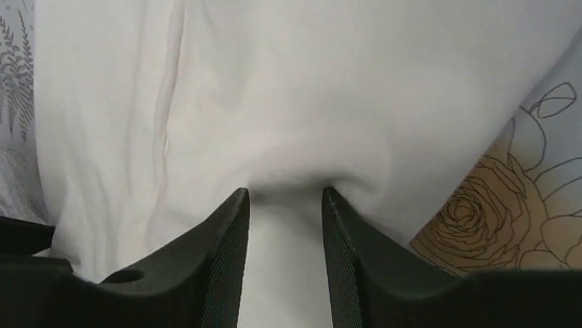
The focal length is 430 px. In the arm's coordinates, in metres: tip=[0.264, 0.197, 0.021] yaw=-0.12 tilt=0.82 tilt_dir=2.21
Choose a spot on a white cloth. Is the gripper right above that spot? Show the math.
White cloth: pixel (282, 39)
Spot straight below the gripper: (299, 188)
Offset right in the image: about -0.007 m
Offset up in the image: about 0.053 m
Image right, in the arm's axes = (cos(yaw), sin(yaw)) = (cos(-0.12), sin(-0.12)) = (0.993, -0.120)
Image up, in the arm's axes = (-sin(yaw), cos(yaw)) = (0.120, 0.993)
Move = offset right * image right + offset up * image up = -0.007 * (0.993, -0.120) + 0.053 * (0.120, 0.993) = (-0.001, 0.053) m
New position = tip + move = (0.264, 0.197) + (-0.001, 0.053) = (0.263, 0.250) m
Distance to move = sqrt((-0.001)^2 + 0.053^2) = 0.053 m
Lined up (within 0.02 m)? 0.053 >= 0.02, so no
